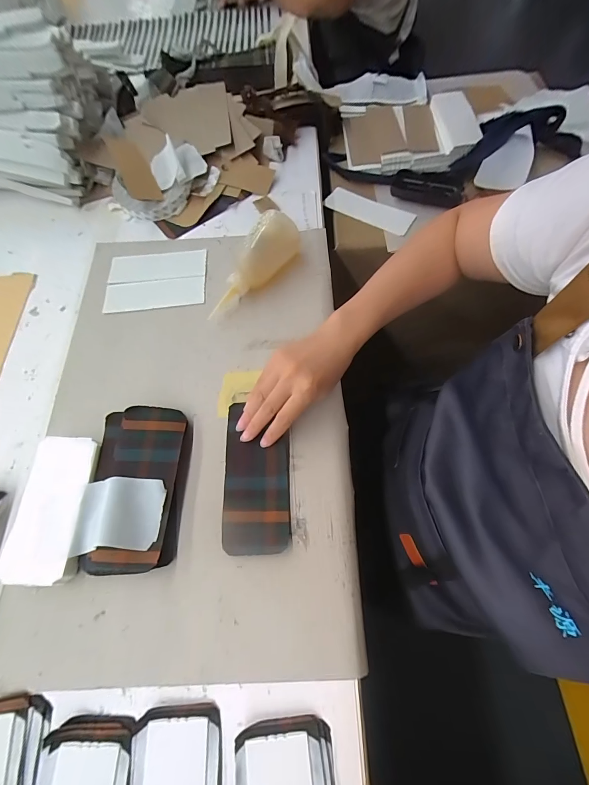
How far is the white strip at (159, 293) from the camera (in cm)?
46.6
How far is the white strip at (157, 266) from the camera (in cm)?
48.1
